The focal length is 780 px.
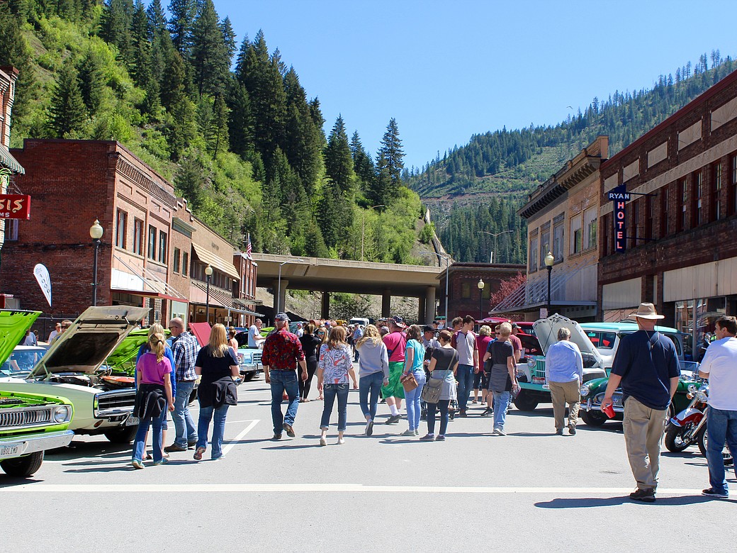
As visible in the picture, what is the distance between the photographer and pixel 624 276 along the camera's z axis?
33.2m

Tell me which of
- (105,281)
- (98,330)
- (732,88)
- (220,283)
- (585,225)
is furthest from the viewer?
(220,283)

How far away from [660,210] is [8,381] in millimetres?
25063

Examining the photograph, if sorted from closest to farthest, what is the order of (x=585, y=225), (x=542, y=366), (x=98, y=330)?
(x=98, y=330), (x=542, y=366), (x=585, y=225)

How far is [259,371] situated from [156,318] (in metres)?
12.1

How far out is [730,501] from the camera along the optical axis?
8172 millimetres

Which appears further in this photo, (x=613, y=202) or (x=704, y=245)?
(x=613, y=202)

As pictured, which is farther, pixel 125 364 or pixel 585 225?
pixel 585 225

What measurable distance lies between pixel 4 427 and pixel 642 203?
2825cm

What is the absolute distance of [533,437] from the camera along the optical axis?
13327 mm

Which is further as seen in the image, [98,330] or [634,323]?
[634,323]

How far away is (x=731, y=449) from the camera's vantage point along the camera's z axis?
8.23m

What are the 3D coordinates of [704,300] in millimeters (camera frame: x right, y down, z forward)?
(11288, 797, 26026)

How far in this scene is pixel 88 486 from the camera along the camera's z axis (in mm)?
8742

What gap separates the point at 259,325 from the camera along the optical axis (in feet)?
94.3

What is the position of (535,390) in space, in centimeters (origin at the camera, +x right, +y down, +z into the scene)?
(377, 257, 1759)

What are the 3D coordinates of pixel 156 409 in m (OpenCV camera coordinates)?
(-2.73, 1.71, 10.07)

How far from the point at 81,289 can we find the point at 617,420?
22.7 metres

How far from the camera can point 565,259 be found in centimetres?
4272

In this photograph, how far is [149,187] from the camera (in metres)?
37.3

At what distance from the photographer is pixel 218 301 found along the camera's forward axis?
52.4 m

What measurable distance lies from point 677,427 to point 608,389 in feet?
14.5

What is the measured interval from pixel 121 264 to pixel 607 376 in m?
23.4
